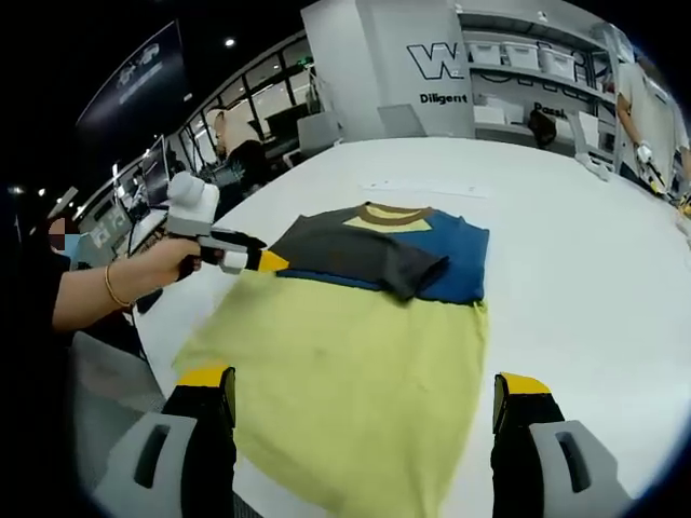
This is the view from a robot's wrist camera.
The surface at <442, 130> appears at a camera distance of 208.2 centimetres.
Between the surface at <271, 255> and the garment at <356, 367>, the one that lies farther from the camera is the surface at <271, 255>.
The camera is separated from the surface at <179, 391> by 6.4 centimetres.
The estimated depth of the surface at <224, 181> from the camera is 226.0 centimetres.
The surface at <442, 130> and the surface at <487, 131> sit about 77.6 centimetres from each other.
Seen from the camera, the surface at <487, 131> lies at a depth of 143.2 centimetres.
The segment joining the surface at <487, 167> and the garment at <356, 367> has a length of 60.0 centimetres.
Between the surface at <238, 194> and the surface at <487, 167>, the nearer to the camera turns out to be the surface at <487, 167>.
